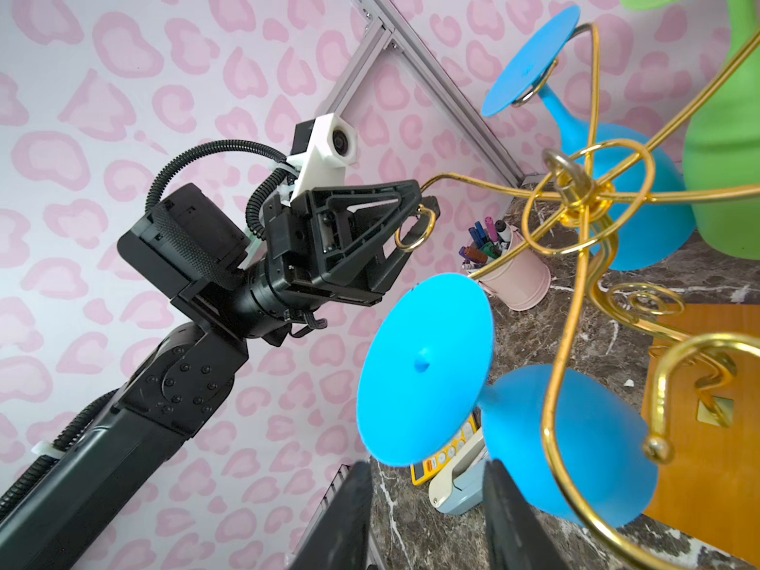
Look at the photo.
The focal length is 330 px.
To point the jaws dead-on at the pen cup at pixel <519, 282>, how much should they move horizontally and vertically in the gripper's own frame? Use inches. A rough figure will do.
Right by 6 inches, down by 5 inches
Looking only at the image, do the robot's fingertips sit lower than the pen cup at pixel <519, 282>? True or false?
True
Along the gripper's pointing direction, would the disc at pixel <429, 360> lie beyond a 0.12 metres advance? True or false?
False
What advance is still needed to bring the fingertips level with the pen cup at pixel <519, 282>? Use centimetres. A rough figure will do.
Around 40 centimetres
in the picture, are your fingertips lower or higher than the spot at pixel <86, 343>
Lower
